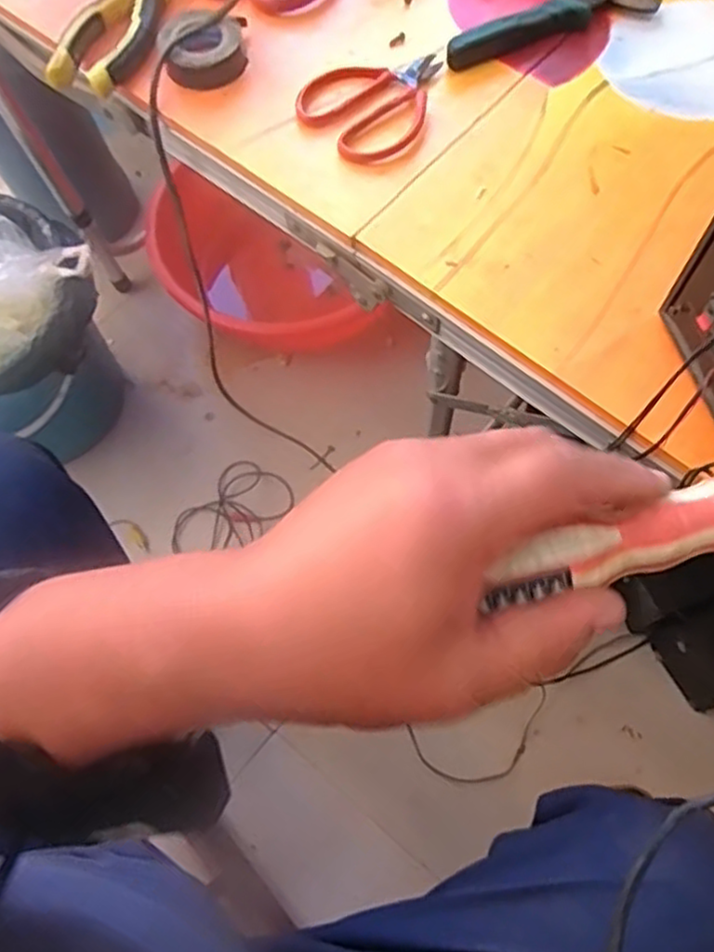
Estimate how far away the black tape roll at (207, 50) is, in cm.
47.0
